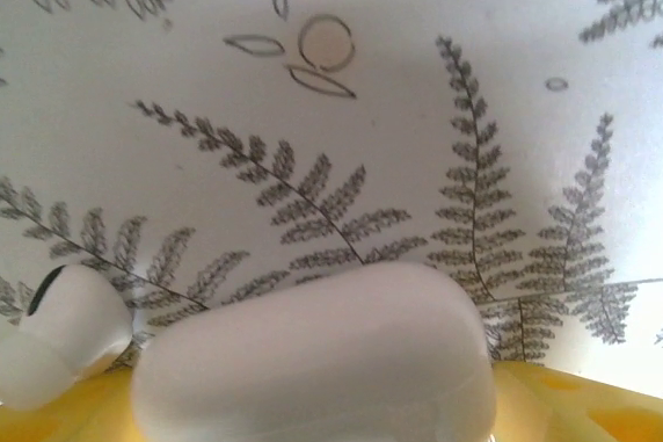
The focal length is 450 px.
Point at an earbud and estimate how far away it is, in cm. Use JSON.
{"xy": [74, 328], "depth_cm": 7.6}
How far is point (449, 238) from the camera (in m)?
0.077
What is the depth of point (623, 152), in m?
0.070
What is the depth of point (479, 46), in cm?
6.2
